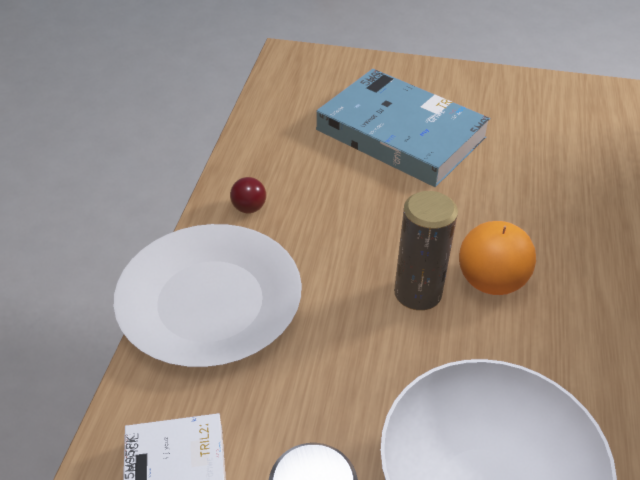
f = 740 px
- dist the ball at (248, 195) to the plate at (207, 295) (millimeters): 138
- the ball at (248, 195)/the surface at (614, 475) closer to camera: surface at (614, 475)
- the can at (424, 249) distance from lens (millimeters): 738
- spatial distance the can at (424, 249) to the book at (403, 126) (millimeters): 297
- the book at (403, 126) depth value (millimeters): 989
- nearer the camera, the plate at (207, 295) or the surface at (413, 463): surface at (413, 463)
